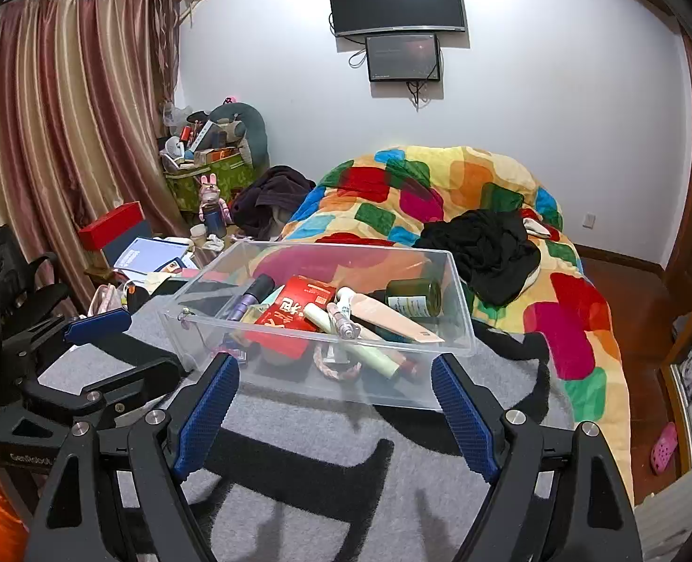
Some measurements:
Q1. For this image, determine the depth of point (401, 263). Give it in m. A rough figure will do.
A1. 0.30

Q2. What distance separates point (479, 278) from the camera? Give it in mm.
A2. 571

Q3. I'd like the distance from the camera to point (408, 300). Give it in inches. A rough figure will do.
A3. 11

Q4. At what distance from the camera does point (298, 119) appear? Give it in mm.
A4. 1646

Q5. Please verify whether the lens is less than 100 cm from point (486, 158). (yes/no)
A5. yes

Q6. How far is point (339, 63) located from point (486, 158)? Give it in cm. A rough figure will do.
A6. 118

